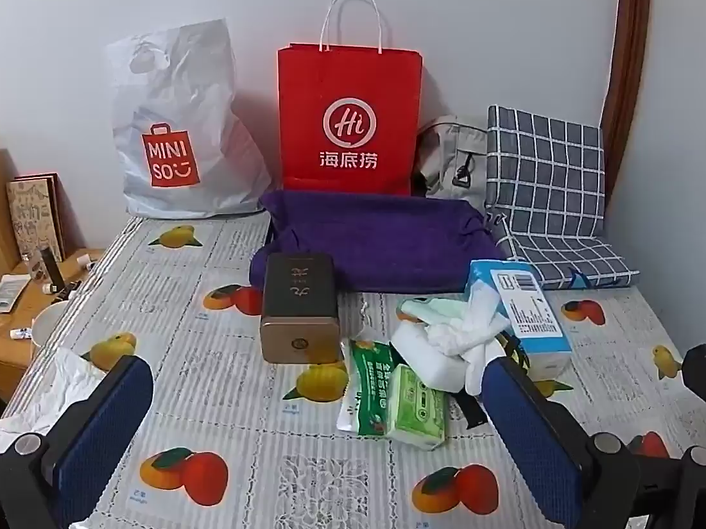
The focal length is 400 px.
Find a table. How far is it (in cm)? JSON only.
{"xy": [325, 488], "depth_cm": 29.9}
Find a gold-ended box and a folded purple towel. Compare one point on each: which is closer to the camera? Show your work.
Gold-ended box: pixel (303, 308), depth ≈ 40.0 cm
Folded purple towel: pixel (377, 244), depth ≈ 60.4 cm
Comparison: 40.0 < 60.4
Closer: gold-ended box
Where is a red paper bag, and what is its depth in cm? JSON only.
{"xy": [351, 116], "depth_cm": 60.9}
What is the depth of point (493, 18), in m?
0.61
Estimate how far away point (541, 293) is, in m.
0.43
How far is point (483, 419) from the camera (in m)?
0.35
